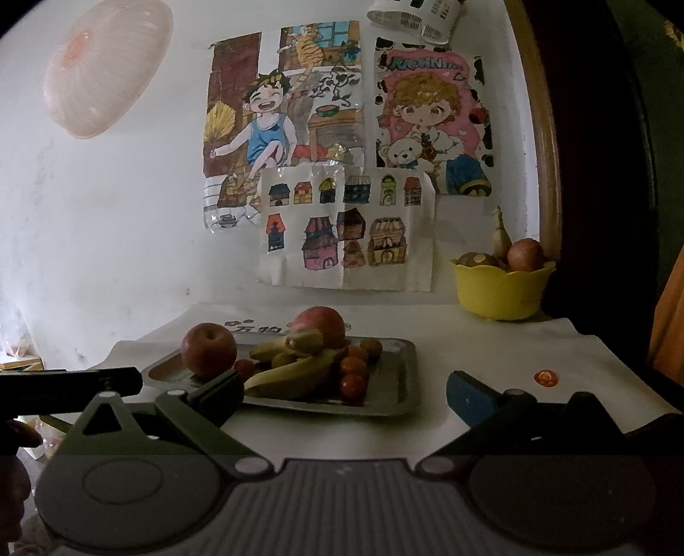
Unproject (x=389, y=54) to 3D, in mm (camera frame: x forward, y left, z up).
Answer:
(561, -103, 558)

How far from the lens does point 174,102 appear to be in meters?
0.62

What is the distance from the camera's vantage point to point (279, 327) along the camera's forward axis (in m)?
0.53

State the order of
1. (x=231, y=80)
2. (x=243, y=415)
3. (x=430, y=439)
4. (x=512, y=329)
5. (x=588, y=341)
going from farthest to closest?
1. (x=231, y=80)
2. (x=512, y=329)
3. (x=588, y=341)
4. (x=243, y=415)
5. (x=430, y=439)

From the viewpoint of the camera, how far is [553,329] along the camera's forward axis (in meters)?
0.44

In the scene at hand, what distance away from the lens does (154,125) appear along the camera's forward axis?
25.03 inches

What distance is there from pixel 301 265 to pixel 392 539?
2.137 ft

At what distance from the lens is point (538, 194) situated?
55.5 cm

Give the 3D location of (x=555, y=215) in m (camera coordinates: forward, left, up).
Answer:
(0.485, -0.401, 0.156)

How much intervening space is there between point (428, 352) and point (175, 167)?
0.71 metres

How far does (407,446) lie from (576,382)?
0.708ft

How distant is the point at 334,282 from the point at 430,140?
0.38m

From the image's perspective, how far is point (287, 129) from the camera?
0.62m

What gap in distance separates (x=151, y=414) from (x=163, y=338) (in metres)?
0.48

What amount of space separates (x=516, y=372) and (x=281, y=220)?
54.1 cm

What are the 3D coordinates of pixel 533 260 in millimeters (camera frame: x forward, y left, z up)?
(432, -298, 59)

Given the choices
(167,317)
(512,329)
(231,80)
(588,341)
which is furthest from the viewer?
(167,317)

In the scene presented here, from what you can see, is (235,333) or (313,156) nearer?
(235,333)

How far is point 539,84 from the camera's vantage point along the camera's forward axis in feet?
1.44

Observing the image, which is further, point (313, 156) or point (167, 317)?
point (167, 317)

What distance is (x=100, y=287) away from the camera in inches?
29.08

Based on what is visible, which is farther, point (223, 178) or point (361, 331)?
point (223, 178)

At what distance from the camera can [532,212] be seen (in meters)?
0.58
